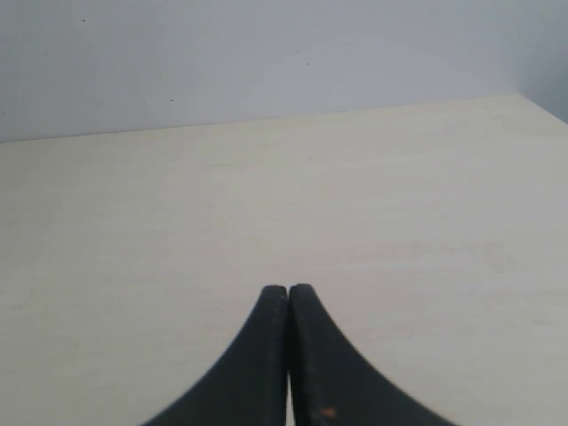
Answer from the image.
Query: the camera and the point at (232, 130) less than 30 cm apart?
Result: No.
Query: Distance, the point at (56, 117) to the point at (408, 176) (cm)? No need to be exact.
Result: 51
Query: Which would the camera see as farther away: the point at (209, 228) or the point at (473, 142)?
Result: point at (473, 142)
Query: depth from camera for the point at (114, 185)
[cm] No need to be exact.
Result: 53
